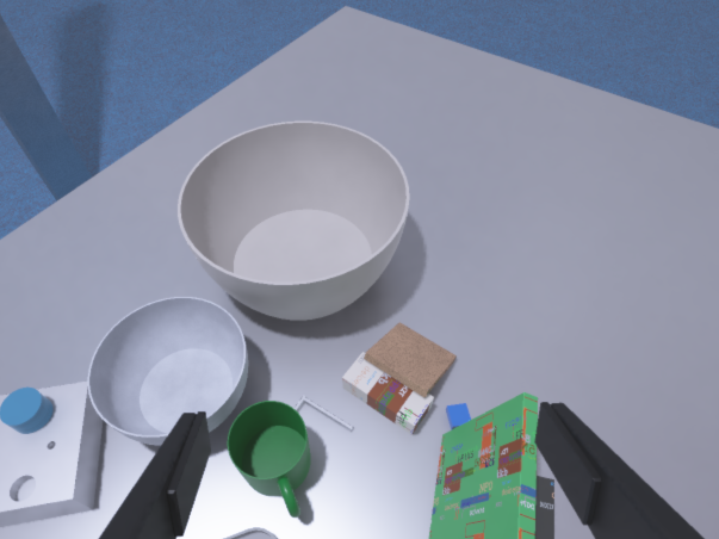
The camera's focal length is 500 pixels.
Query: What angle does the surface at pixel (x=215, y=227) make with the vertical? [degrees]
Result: 20°
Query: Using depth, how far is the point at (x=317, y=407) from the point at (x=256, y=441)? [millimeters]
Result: 70 millimetres
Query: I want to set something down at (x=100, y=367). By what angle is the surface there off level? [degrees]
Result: 85°
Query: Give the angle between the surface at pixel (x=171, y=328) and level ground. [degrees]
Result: 65°
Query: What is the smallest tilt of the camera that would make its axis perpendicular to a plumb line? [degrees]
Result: 52°
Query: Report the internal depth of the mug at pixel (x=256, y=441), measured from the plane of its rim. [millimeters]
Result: 58 millimetres
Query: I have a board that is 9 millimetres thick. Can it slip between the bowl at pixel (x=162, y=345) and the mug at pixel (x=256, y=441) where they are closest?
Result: Yep
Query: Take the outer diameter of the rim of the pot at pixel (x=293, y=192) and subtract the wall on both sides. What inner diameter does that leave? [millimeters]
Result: 244 millimetres
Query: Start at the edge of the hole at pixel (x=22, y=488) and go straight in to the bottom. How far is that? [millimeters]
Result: 11 millimetres
